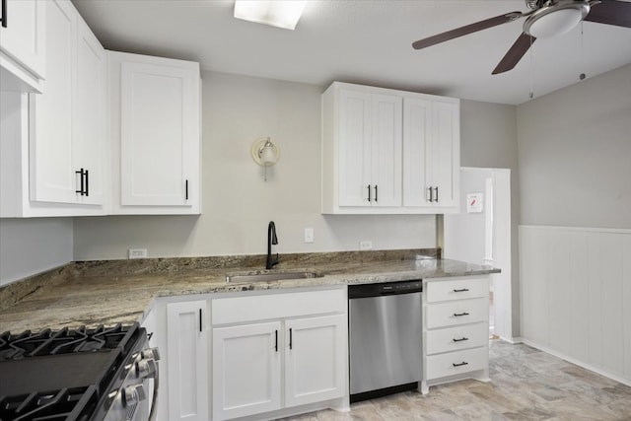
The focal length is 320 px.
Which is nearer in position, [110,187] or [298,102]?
[110,187]

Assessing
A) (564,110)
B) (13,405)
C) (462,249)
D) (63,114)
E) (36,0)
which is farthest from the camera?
(462,249)

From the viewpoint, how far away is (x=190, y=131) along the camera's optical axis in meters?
2.21

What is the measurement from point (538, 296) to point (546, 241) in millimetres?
566

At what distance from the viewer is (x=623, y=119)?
2562 millimetres

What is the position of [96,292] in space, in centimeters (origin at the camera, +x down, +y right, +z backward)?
(47, -127, -186)

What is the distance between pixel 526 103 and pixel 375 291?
2.70 meters

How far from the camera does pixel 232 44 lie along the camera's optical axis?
219 centimetres

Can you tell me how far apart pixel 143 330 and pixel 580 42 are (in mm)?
3123

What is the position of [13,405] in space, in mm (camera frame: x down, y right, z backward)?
(478, -740, -785)

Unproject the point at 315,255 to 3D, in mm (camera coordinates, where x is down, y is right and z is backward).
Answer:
(398, 4, -2812)

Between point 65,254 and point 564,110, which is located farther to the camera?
point 564,110

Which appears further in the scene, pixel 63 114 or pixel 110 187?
pixel 110 187

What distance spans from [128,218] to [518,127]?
3854 mm

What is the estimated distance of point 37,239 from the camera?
1832 mm

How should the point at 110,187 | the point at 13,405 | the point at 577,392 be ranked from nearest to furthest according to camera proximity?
the point at 13,405 → the point at 110,187 → the point at 577,392

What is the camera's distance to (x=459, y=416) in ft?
7.11

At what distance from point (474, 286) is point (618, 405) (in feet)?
3.97

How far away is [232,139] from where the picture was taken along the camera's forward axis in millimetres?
2617

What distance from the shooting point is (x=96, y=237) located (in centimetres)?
233

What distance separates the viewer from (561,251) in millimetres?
2990

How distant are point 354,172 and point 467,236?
7.38 feet

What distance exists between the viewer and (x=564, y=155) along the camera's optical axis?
3.00 metres
